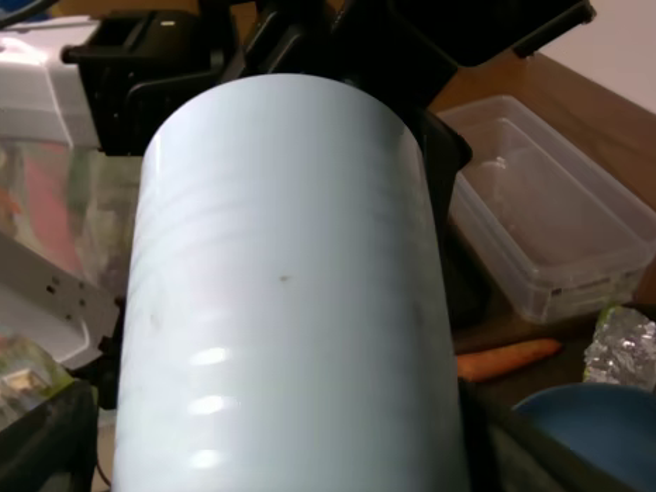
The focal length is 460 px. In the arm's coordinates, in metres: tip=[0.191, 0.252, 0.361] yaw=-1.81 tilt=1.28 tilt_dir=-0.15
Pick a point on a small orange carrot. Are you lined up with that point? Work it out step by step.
Small orange carrot: at (489, 364)
Where the gripper would land if lowered straight down: (272, 418)
Offset right in the image: about 0.119 m
Offset up in the image: about 0.210 m
Image right, in the arm's axes = (cos(yaw), sin(yaw)) = (cos(-1.81), sin(-1.81)) = (-0.237, -0.972)
Image up, in the arm's axes = (-sin(yaw), cos(yaw)) = (0.972, -0.237)
Move = offset right * image right + offset up * image up = 0.119 * (-0.237, -0.972) + 0.210 * (0.972, -0.237) = (0.176, -0.165) m
Target = tip + move = (0.191, 0.252) + (0.176, -0.165) = (0.367, 0.087) m
Length of the move = sqrt(0.176^2 + (-0.165)^2) = 0.241 m
Lined up (within 0.02 m)? 0.241 >= 0.02, so no
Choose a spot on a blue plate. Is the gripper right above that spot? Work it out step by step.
Blue plate: at (645, 436)
Where the gripper would land if lowered straight down: (272, 418)
Offset right in the image: about 0.213 m
Offset up in the image: about 0.127 m (as if seen from straight overhead; perspective puts the point's pixel below the landing spot)
Image right, in the arm's axes = (cos(yaw), sin(yaw)) = (cos(-1.81), sin(-1.81)) = (-0.237, -0.972)
Image up, in the arm's axes = (-sin(yaw), cos(yaw)) = (0.972, -0.237)
Move = offset right * image right + offset up * image up = 0.213 * (-0.237, -0.972) + 0.127 * (0.972, -0.237) = (0.073, -0.237) m
Target = tip + move = (0.191, 0.252) + (0.073, -0.237) = (0.264, 0.015) m
Length of the move = sqrt(0.073^2 + (-0.237)^2) = 0.248 m
Lined up (within 0.02 m)? 0.248 >= 0.02, so no
